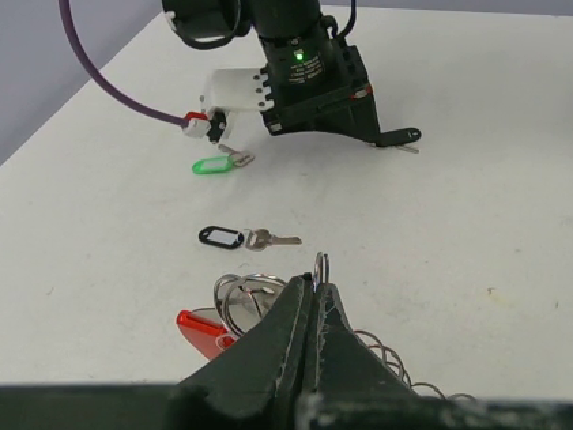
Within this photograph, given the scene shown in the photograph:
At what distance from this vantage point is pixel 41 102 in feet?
2.433

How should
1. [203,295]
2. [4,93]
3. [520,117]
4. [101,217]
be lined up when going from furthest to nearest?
[4,93]
[101,217]
[520,117]
[203,295]

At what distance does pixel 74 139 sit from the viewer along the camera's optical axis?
2.256 feet

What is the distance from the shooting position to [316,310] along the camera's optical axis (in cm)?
11.7

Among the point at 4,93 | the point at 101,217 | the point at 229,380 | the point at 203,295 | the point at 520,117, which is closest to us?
the point at 229,380

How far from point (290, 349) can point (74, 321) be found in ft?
1.466

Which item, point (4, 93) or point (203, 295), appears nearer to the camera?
point (203, 295)

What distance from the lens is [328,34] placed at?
0.448 meters

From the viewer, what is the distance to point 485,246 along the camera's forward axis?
1.450ft

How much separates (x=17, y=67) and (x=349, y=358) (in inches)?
28.90

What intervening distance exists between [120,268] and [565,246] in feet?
1.319

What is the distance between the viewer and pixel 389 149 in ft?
1.800

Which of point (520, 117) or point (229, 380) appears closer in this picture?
point (229, 380)

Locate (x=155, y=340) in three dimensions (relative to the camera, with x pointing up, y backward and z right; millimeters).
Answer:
(-106, -458, -109)

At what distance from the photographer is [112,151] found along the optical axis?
0.653 meters

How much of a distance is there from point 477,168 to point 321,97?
0.168 m

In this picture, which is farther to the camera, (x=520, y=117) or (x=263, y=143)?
(x=263, y=143)

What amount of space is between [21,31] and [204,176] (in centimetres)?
32.6

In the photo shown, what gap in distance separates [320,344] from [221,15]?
0.378 metres

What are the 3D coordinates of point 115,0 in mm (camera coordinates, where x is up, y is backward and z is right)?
(316, -818, -251)

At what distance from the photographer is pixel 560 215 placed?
446 mm

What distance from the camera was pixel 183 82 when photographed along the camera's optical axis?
725 millimetres

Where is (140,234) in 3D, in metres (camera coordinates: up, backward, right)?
(-0.020, -0.549, -0.145)
